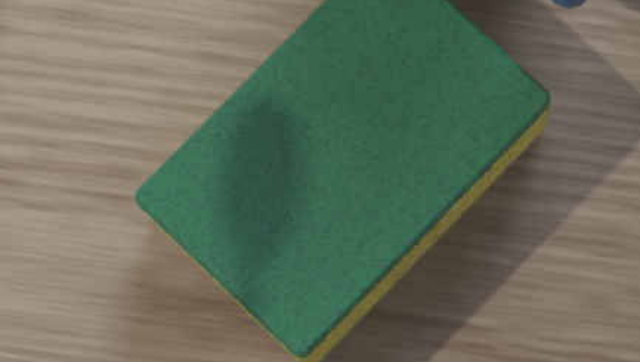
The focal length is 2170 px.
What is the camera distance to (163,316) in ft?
1.981

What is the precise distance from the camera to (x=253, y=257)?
0.569 metres

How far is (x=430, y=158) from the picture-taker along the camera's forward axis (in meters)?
0.571

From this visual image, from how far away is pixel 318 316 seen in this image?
1.856 ft

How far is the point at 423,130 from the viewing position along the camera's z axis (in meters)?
0.572

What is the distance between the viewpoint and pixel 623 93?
606mm

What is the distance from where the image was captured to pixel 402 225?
56.8cm

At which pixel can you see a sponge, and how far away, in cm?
(346,154), 57.2 cm

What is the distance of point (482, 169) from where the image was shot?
22.43 inches

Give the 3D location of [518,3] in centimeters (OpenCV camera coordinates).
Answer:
(5.6, -5.0, 61.2)

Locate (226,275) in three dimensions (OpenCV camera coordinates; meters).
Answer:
(-0.024, 0.025, 0.569)
